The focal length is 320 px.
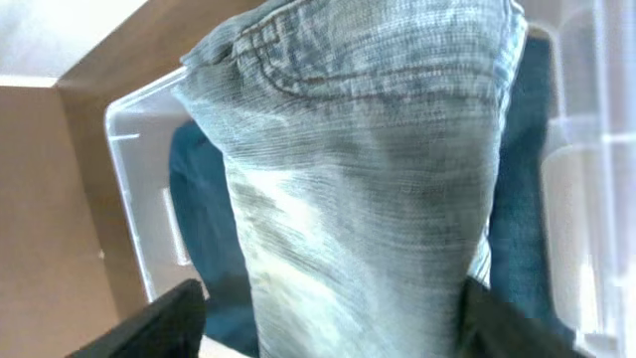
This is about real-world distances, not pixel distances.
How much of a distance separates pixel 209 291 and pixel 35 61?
62.7cm

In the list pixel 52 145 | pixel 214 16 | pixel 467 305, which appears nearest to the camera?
pixel 467 305

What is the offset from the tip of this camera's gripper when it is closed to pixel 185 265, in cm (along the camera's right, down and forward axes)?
(-14.9, 6.5, 27.5)

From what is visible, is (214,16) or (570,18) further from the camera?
(214,16)

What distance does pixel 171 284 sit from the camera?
1.189ft

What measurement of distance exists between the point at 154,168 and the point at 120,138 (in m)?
0.045

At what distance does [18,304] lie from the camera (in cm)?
67.9

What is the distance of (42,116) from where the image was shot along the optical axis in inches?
29.05

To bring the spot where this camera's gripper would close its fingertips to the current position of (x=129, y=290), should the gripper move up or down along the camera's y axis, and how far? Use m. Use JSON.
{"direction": "down", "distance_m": 0.227}

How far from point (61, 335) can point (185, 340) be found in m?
0.903

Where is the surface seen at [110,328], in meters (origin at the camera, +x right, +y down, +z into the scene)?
(-0.518, 0.382, 0.809)

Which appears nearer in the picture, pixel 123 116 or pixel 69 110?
pixel 123 116

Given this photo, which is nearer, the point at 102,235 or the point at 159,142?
the point at 159,142

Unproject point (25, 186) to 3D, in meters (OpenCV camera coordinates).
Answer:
(-0.639, 0.019, 0.705)

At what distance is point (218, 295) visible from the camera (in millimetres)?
352

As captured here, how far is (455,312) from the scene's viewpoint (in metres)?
0.092

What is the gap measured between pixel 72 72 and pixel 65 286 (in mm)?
492

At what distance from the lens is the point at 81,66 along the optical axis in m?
0.670

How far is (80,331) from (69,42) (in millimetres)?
648

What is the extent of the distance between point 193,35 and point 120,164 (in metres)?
0.209

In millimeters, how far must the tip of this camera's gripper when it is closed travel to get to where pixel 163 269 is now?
318

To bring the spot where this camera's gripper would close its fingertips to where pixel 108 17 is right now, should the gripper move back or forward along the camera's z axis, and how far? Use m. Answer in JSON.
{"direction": "forward", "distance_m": 0.423}

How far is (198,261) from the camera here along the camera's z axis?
358mm

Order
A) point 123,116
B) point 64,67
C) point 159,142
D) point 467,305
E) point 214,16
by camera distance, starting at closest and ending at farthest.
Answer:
point 467,305 < point 123,116 < point 159,142 < point 214,16 < point 64,67

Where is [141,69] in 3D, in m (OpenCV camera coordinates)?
(-0.287, -0.180, 0.530)

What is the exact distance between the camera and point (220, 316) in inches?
13.31

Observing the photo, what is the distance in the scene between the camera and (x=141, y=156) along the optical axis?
34.0cm
